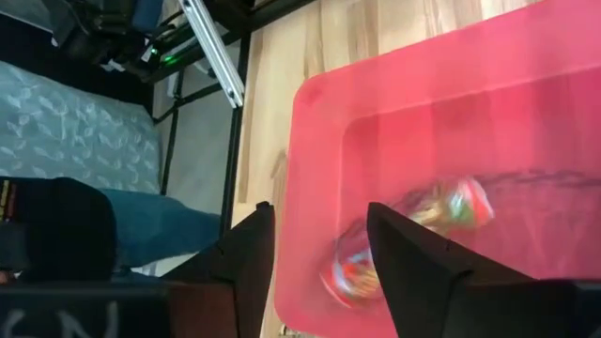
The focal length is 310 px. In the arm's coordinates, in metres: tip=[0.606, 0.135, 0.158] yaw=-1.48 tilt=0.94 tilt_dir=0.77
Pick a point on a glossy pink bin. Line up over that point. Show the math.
Glossy pink bin: pixel (394, 84)
Spot straight below the gripper: (449, 244)
Offset right in the image ≈ -0.014 m
Offset up in the image ≈ 0.121 m
Image right, in the arm's axes = (cos(yaw), sin(yaw)) = (cos(-1.48), sin(-1.48)) = (0.091, -0.996)
Image up, in the arm's axes = (-sin(yaw), cos(yaw)) = (0.996, 0.091)
Move = offset right * image right + offset up * image up = -0.014 * (0.091, -0.996) + 0.121 * (0.996, 0.091) = (0.119, 0.025) m
New position = tip + move = (0.606, 0.135) + (0.119, 0.025) = (0.725, 0.160) m
Length of the move = sqrt(0.119^2 + 0.025^2) = 0.122 m
Already lined up (within 0.02 m)? 0.122 >= 0.02, so no
